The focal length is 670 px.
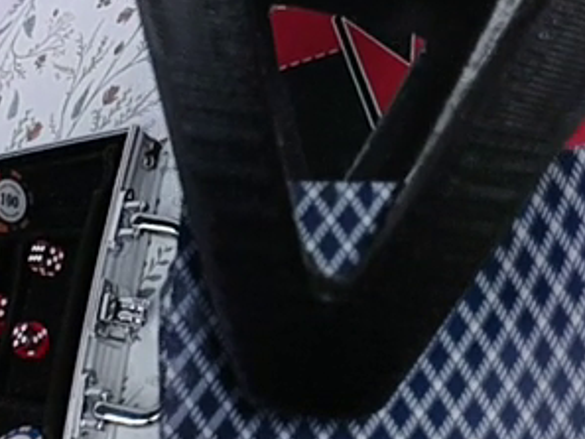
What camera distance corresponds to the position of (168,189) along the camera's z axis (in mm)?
366

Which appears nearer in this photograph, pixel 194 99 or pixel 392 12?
pixel 194 99

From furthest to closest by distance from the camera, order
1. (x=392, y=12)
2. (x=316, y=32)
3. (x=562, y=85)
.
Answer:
(x=316, y=32), (x=392, y=12), (x=562, y=85)

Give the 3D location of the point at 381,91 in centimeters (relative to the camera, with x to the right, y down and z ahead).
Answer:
(4.3, -6.3, 32.2)

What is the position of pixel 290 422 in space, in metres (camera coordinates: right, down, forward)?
(-0.001, 0.021, 0.067)

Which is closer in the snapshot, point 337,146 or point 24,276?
point 337,146

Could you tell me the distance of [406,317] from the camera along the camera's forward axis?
0.062 metres

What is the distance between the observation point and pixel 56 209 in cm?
38.9

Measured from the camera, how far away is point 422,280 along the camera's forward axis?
0.061 metres

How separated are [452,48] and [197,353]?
0.288ft

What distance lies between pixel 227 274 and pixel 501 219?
26 millimetres

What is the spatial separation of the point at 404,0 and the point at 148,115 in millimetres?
293

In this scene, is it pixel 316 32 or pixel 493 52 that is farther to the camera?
pixel 316 32

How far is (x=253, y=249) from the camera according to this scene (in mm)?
62

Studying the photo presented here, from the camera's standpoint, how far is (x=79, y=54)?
0.474 metres

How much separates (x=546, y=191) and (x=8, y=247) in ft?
1.267

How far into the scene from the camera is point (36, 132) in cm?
45.8

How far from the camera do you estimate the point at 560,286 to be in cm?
5.9

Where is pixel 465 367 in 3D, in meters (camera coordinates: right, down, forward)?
(0.016, 0.014, 0.061)

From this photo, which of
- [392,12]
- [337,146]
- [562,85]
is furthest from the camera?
[337,146]

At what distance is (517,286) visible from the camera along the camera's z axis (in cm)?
6.1
